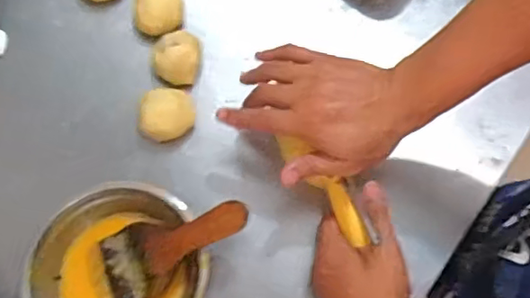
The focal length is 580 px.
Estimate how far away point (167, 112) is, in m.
0.607
